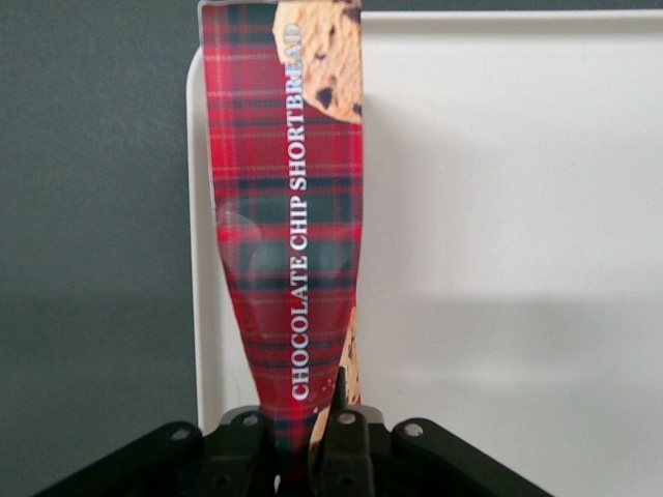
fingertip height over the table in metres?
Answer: I'd estimate 0.044 m.
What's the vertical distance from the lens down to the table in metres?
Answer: It's 0.199 m up.
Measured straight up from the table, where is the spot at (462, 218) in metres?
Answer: Its height is 0.000 m.
